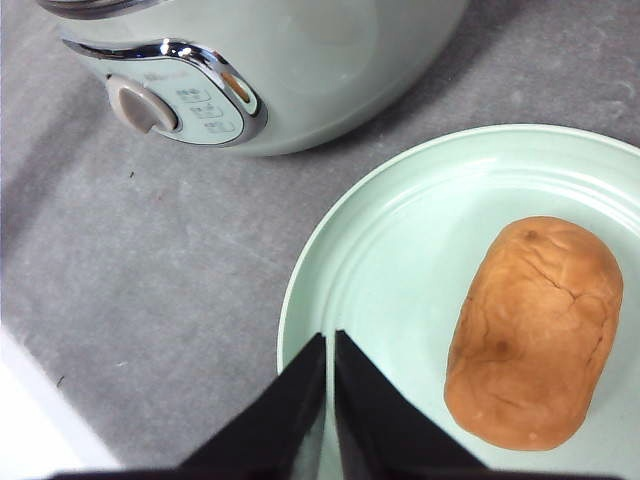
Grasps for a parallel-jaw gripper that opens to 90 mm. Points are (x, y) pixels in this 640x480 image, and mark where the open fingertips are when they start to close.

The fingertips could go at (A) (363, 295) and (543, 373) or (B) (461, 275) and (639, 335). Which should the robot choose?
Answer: B

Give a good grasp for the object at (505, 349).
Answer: [[444, 301], [637, 369]]

